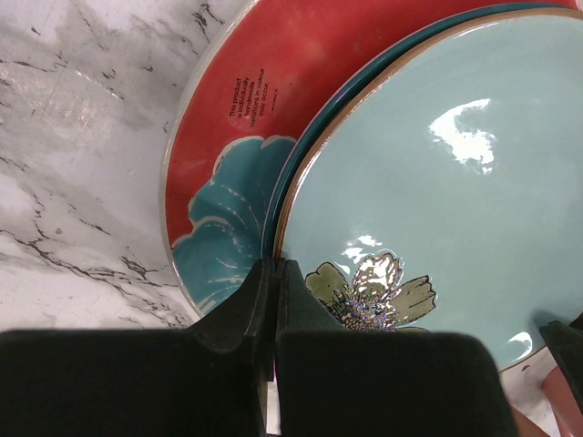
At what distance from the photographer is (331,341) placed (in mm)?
33

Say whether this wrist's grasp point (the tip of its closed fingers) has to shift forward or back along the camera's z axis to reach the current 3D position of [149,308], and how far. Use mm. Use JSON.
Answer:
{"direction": "forward", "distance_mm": 37}

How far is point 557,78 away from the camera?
0.14 metres

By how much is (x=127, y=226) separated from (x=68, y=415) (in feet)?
0.47

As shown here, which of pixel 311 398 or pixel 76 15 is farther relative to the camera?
pixel 76 15

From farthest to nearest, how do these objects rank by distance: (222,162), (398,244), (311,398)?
(398,244), (222,162), (311,398)

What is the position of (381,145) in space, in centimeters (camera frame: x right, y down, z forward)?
(3.4, -3.1, 14.1)

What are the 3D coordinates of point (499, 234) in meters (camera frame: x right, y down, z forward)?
(0.104, 0.006, 0.180)

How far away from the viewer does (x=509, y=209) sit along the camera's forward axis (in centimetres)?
17.4

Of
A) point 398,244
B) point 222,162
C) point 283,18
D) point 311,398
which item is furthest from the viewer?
point 398,244

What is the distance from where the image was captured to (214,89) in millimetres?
121

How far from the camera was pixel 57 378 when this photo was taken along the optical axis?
3.1cm

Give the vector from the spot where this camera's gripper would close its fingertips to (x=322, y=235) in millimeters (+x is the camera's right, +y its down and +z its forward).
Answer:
(19, -13, 6)

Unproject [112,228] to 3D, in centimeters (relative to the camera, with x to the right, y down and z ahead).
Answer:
(-8.2, 0.3, 15.9)

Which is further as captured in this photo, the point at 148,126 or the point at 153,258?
the point at 153,258

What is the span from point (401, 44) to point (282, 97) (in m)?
0.04

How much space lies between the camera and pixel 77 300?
171 mm

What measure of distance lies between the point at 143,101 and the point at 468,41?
0.12 m

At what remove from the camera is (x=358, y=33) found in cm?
13.0

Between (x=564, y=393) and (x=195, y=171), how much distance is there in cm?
42.8

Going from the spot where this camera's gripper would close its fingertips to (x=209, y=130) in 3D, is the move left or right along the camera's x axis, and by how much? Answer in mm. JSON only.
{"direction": "left", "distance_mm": 24}

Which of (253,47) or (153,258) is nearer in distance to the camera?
(253,47)

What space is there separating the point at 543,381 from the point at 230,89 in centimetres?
44.0

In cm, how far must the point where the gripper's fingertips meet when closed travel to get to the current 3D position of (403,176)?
6.6

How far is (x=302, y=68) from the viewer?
0.428 ft

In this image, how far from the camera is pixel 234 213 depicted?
0.487 feet

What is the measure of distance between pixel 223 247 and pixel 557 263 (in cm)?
17.8
